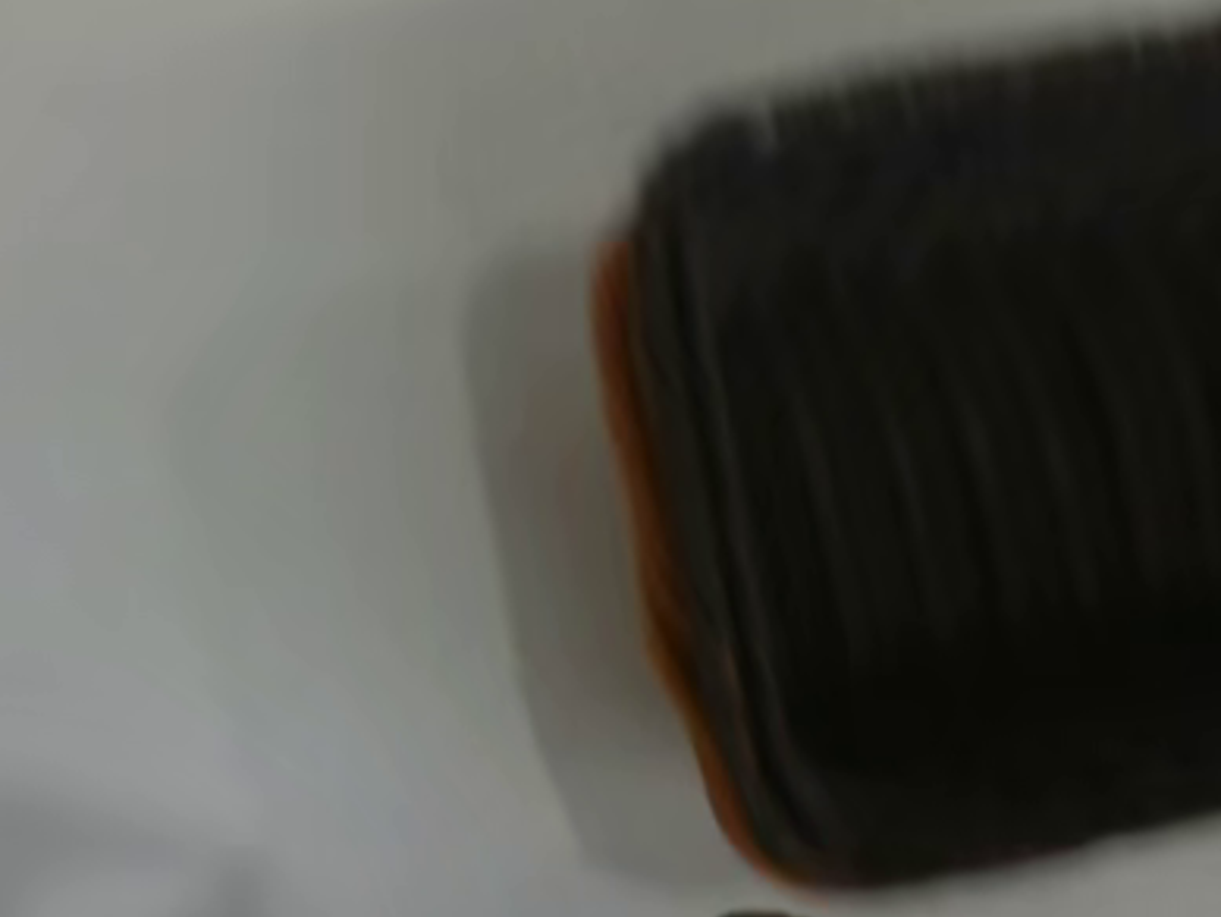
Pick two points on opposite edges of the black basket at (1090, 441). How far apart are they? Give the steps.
True size: about 21.3 cm
Opposite edges: (1046, 50), (1168, 819)
Apparent size = sqrt((1168 - 1046)^2 + (819 - 50)^2) = 779 px
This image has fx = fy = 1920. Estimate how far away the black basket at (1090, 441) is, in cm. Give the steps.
Distance from the camera = focal length * true size / apparent size = 1920 * 21.3 / 779 = 52.5 cm
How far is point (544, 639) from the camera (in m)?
0.582
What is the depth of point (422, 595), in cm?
57.4
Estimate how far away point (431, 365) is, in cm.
58.4
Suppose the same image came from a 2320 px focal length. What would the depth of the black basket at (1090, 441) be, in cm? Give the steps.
Distance from the camera = focal length * true size / apparent size = 2320 * 21.3 / 779 = 63.4 cm
